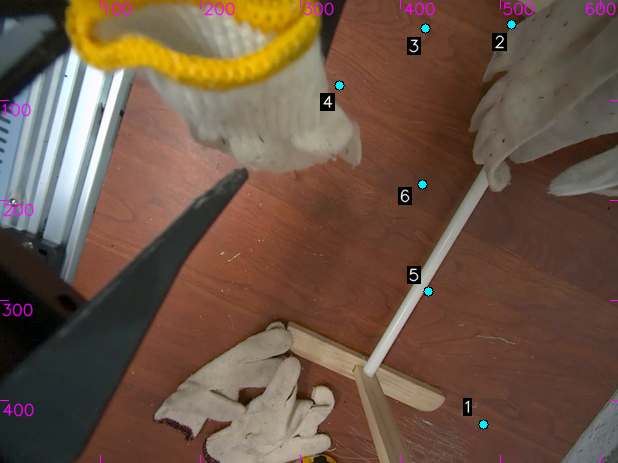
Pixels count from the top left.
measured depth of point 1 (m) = 0.376
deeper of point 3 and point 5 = point 5
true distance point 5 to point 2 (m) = 0.291
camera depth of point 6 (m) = 0.308
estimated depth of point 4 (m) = 0.286
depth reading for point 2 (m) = 0.280
